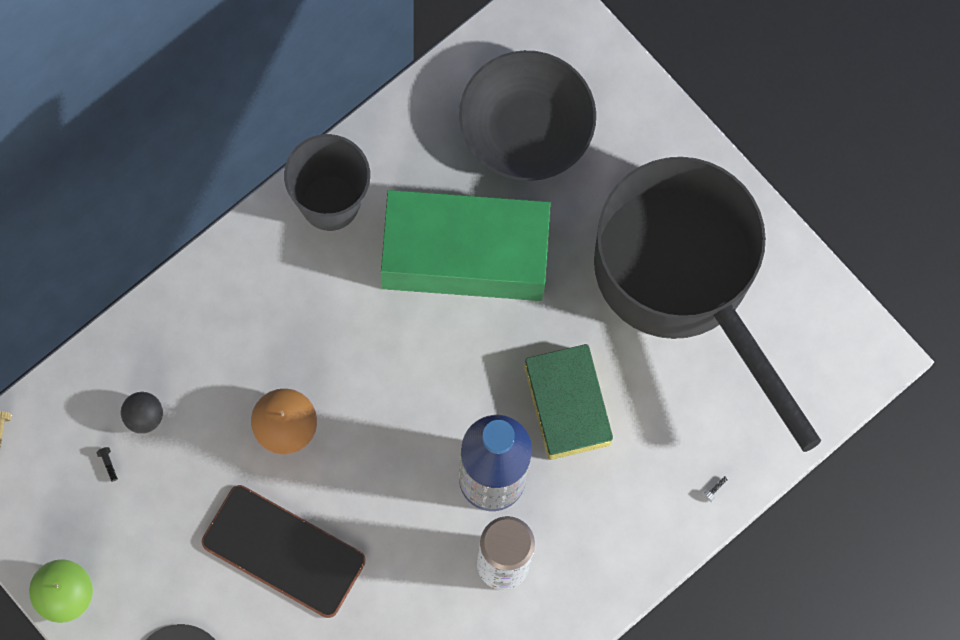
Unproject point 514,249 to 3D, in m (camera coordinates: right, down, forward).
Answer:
(0.035, -0.072, 2.688)

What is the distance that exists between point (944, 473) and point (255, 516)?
50.01 inches

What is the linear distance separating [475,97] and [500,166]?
80 millimetres

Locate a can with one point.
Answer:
(505, 552)

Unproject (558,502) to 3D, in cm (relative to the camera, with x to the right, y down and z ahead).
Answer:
(8.0, 18.6, 269.4)

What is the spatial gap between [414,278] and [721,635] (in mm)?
1047

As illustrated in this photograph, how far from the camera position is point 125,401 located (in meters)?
2.676

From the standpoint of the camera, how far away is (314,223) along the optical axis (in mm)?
2731

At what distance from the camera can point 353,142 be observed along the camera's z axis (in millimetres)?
2683

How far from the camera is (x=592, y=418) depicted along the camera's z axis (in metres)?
2.684

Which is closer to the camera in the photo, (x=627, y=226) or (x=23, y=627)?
(x=627, y=226)

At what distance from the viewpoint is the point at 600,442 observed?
2678 mm

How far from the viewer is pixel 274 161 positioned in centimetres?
365.4

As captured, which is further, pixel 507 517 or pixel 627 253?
pixel 627 253

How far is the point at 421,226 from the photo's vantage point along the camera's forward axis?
8.832 feet

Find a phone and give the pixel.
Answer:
(283, 551)

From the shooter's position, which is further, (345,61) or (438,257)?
(345,61)

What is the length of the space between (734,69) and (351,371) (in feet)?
3.960

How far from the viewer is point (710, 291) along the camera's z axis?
2.749m
